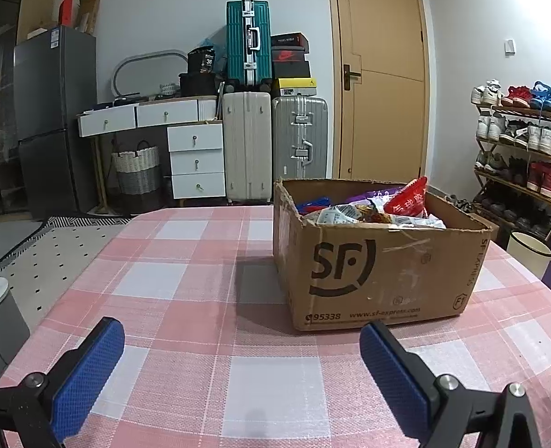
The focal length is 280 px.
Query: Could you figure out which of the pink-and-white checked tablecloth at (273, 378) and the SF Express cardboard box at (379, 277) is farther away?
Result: SF Express cardboard box
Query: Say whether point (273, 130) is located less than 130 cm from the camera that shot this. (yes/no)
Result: no
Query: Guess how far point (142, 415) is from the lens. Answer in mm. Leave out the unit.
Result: 194
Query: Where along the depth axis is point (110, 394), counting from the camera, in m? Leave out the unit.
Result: 0.206
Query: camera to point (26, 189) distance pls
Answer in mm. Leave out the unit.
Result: 2093
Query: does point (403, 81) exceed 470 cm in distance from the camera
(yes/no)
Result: no
